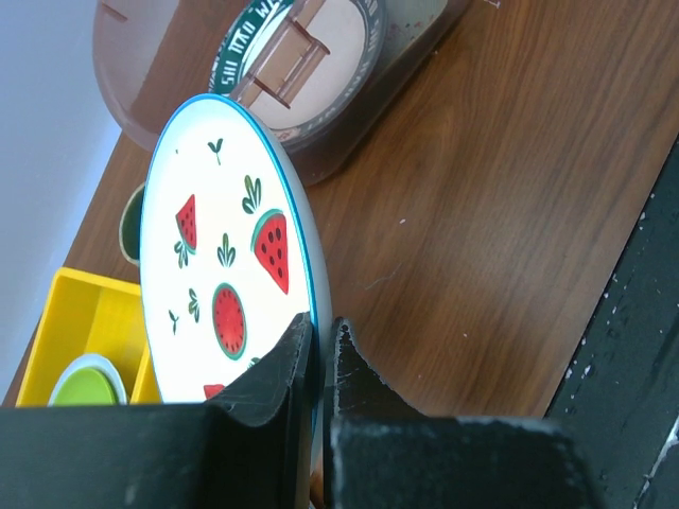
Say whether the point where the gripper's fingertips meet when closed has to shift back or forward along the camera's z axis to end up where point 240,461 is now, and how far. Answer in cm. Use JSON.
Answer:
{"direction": "back", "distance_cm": 10.5}

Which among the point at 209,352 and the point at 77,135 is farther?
the point at 77,135

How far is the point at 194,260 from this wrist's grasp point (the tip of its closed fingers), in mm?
129

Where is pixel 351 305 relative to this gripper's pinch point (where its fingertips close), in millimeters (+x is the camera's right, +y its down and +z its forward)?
(13, 19, 225)

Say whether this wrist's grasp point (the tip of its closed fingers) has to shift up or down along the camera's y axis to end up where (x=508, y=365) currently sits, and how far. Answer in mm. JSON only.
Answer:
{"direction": "down", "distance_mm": 53}

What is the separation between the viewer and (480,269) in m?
0.321

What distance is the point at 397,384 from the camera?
13.23 inches

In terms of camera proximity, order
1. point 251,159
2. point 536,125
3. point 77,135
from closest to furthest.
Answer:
point 251,159, point 536,125, point 77,135

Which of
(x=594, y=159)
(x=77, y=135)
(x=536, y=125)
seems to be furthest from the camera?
(x=77, y=135)

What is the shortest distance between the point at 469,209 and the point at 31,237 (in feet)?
2.208

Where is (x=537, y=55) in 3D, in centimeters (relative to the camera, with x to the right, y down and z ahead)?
(15.6, -16.5, 33.4)

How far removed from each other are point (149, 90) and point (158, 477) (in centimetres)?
46.7

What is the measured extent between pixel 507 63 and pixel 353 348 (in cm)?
33.2

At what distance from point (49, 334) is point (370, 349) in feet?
1.479

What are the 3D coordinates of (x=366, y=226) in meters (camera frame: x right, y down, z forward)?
(0.019, -0.029, 0.383)

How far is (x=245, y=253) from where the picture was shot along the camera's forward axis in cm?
19.5

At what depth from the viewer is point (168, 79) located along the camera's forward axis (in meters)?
0.455

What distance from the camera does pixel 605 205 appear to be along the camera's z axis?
28.6 centimetres

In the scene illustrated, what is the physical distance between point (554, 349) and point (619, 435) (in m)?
0.061

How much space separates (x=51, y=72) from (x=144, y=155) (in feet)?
0.570

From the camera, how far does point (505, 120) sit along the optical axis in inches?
13.24

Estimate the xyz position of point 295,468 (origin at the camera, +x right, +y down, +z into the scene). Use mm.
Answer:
(-8, 33, 64)

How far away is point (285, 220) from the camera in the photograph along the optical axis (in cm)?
16.4

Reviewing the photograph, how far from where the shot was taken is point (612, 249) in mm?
278

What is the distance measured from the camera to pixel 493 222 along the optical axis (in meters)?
0.324

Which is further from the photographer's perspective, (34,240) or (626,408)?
(34,240)
